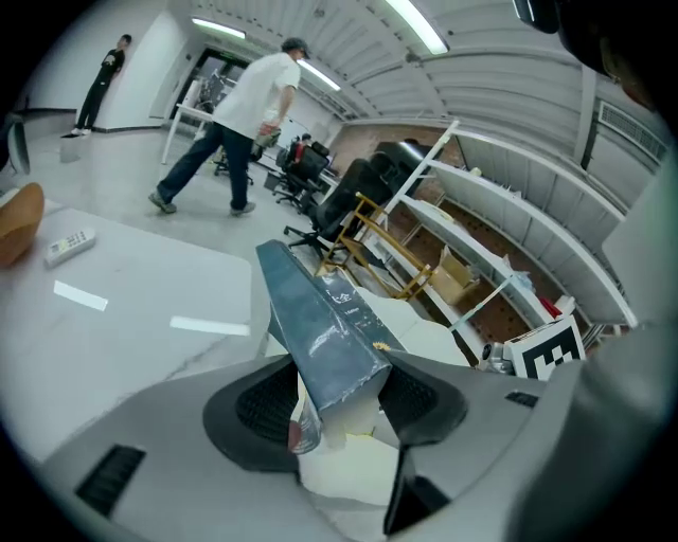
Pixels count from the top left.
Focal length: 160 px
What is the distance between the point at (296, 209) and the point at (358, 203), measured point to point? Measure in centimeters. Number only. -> 169.7
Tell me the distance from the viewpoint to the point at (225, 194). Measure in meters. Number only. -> 1.542
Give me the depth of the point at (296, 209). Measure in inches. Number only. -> 101.7
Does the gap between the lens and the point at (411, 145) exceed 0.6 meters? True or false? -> true
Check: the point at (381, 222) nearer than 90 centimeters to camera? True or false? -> false
